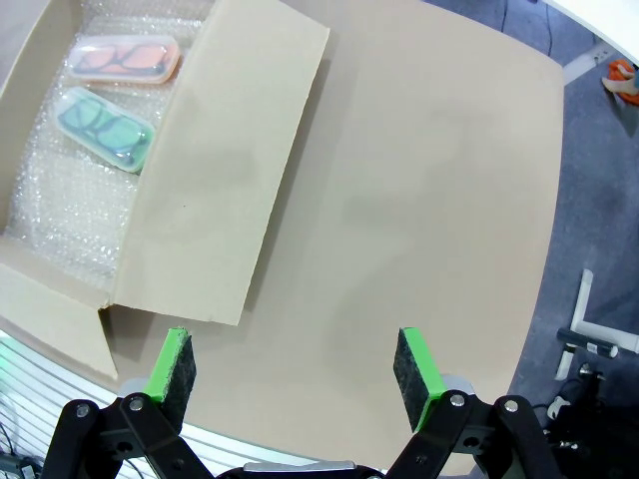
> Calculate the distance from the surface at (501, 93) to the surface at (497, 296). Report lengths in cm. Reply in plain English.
Best guess: 25.8 cm.
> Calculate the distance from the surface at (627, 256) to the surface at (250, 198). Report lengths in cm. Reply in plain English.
Best guess: 178.1 cm.
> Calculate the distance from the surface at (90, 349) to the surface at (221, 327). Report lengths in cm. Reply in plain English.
Best guess: 14.6 cm.
